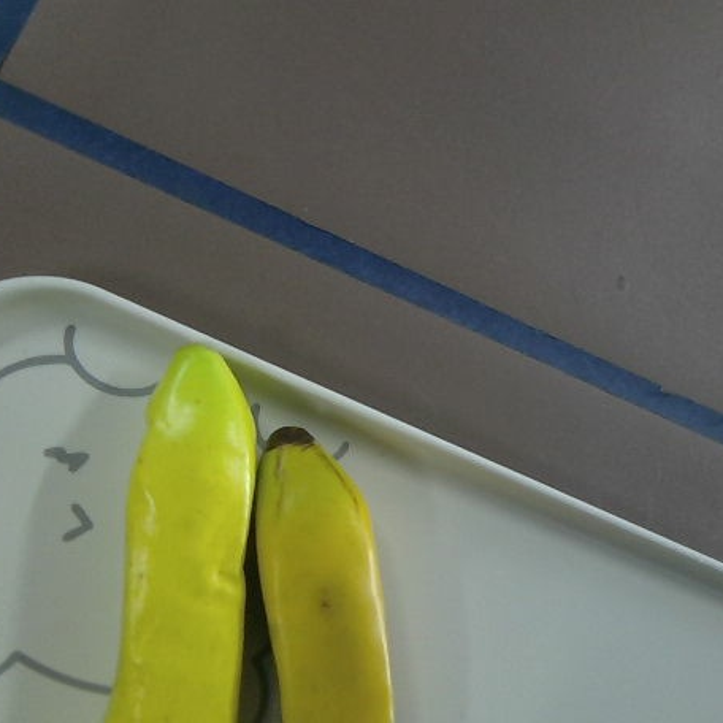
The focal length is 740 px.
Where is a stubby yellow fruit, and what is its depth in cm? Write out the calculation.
Position in the image: (192, 481)
Endpoints: (127, 531), (244, 542)
Apparent size = sqrt((244 - 127)**2 + (542 - 531)**2) = 118 px
Real size ~ 2.8 cm
Depth = focal length * real size / apparent size = 740 * 2.8 / 118 = 17.6 cm
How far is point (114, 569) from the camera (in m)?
0.202
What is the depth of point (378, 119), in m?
0.235
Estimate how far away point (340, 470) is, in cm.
19.6
